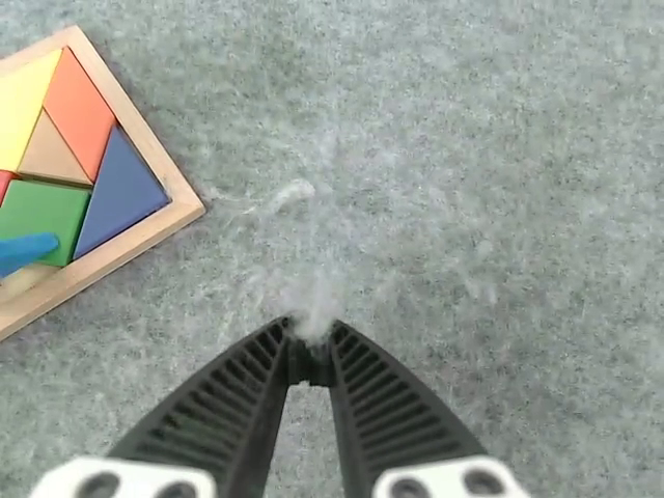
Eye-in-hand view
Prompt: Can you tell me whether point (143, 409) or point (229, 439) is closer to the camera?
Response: Point (229, 439).

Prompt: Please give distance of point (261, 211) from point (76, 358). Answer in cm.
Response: Roughly 10.5 cm.

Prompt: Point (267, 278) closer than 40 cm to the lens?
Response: Yep.

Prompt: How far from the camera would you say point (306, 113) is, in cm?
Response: Roughly 24.7 cm.

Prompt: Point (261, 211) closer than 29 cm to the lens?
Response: Yep.

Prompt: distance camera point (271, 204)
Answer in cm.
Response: Roughly 23.1 cm.

